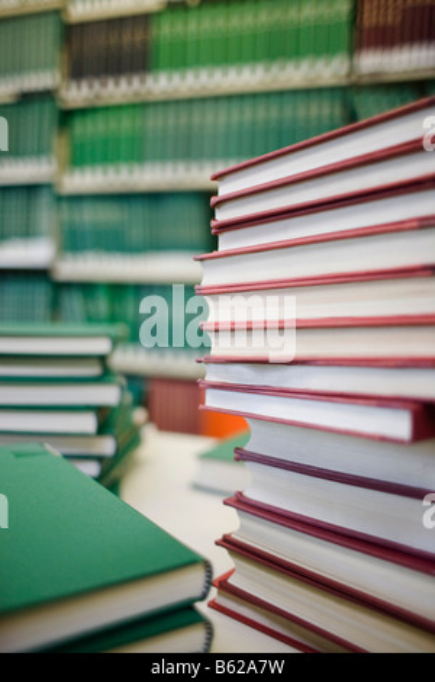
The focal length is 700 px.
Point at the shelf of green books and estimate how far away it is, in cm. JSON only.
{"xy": [195, 86], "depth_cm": 198.2}
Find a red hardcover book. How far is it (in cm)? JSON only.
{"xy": [270, 620], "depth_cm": 69.0}
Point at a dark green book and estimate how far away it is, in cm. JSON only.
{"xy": [222, 466], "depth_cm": 102.5}
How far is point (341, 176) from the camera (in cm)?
65.4
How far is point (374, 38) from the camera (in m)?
1.80
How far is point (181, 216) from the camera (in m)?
2.06
